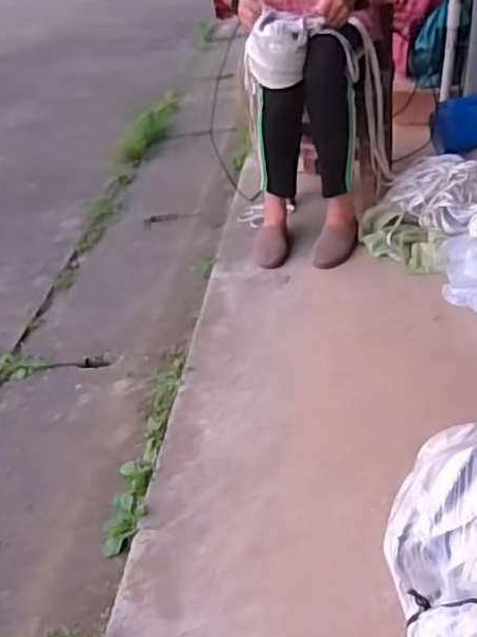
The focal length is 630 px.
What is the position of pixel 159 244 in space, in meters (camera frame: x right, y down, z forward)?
(-0.222, -0.193, 2.069)

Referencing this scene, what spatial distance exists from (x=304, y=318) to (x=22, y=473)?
0.679 metres

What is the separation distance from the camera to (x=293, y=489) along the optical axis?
104.7cm

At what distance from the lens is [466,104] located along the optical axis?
2.120 meters

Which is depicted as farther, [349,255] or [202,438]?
[349,255]

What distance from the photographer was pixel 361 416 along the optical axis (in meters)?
1.202

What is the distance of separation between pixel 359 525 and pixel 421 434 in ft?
0.847

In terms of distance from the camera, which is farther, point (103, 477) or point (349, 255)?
point (349, 255)

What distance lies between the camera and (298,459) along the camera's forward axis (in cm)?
111.7

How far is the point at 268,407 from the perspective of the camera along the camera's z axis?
1.254 m

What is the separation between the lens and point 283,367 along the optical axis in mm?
1348

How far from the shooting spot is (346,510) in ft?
3.233

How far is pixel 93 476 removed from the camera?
1.206 metres

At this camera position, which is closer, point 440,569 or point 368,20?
point 440,569

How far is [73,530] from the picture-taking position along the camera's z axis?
1098mm

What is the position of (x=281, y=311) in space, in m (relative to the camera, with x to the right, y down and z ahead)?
(0.105, -0.005, 1.517)

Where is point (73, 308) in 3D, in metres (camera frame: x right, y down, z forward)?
(-0.410, -0.001, 1.759)

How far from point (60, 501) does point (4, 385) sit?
428 millimetres

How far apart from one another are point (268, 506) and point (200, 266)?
91.6 cm

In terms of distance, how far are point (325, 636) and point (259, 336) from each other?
0.761 metres

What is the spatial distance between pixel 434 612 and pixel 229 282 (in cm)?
111.2

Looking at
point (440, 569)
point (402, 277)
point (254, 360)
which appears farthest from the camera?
point (402, 277)

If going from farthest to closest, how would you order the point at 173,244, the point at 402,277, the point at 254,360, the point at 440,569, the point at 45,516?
the point at 173,244 > the point at 402,277 > the point at 254,360 > the point at 45,516 > the point at 440,569
